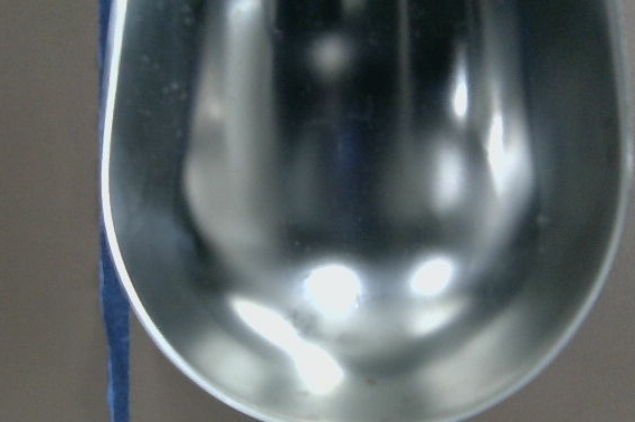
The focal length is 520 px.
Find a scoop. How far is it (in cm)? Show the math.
Pixel: (366, 195)
Edge pixels: (117, 267), (607, 267)
Size in the image = 607 - 117 = 490 px
True size ≈ 11.5 cm
Depth = focal length × true size / size in the image = 520 × 11.5 / 490 = 12.2 cm
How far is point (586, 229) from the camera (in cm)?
12.7
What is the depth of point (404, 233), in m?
0.131
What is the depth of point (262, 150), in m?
0.130
